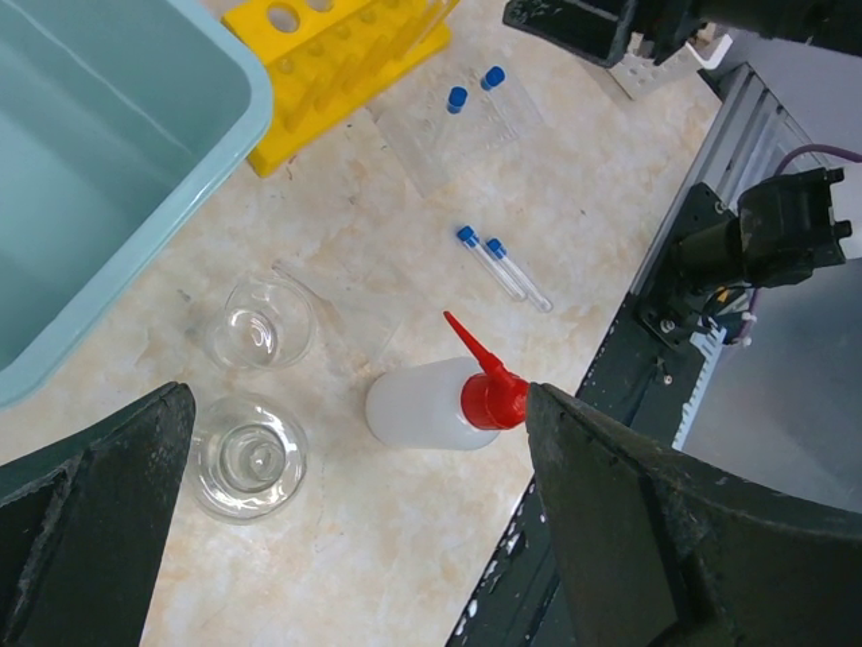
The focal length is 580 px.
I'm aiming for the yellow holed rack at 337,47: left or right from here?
Horizontally, the yellow holed rack at 337,47 is offset from the gripper to the left.

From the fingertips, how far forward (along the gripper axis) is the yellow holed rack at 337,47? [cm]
The approach-axis offset between the TCP and the yellow holed rack at 337,47 is 34.3 centimetres.

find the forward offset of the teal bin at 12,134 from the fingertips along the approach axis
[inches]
The approach-axis offset between the TCP and the teal bin at 12,134 is 9.9 inches.

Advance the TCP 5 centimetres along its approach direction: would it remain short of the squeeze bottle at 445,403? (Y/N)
Y.

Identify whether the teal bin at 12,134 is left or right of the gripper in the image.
To line up with the teal bin at 12,134, the gripper must shift left.

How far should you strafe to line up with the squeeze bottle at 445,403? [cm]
The off-center distance of the squeeze bottle at 445,403 from the gripper centerline is 5.2 centimetres right.

